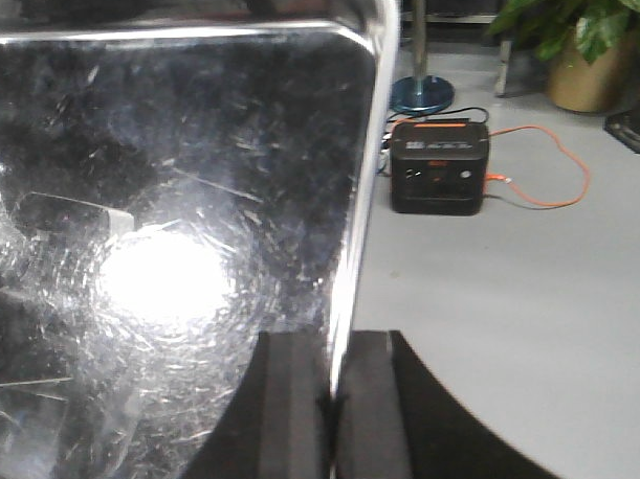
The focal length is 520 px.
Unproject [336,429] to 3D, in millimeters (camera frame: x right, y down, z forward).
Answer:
(3, 34, 95)

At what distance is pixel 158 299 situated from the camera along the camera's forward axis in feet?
0.499

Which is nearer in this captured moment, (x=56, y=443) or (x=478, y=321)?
(x=56, y=443)

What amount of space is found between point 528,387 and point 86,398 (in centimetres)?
106.5

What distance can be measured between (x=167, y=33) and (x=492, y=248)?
4.764ft

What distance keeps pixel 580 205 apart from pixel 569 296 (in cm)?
47.3

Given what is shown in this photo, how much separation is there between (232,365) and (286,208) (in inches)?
1.97

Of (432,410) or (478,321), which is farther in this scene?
(478,321)

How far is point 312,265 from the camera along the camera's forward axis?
0.514ft

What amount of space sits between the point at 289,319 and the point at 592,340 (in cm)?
116.2

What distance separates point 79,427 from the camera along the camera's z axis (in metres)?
0.167

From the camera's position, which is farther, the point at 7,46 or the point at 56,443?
the point at 7,46

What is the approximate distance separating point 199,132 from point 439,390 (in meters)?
0.114

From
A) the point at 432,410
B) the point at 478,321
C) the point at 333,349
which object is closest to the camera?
the point at 432,410

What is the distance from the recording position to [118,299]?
0.161m

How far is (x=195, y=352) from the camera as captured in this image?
0.150 metres

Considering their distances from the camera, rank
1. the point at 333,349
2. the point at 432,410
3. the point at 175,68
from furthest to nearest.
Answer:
the point at 175,68
the point at 333,349
the point at 432,410

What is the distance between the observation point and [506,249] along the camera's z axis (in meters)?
1.575

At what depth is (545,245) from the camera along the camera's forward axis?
4.614 ft

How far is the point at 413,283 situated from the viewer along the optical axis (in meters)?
1.597

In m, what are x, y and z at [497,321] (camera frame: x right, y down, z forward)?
(0.438, 0.203, 1.294)

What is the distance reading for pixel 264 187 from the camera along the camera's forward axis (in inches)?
5.84

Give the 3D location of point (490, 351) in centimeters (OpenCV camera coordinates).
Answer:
(39.3, 25.9, 120.6)
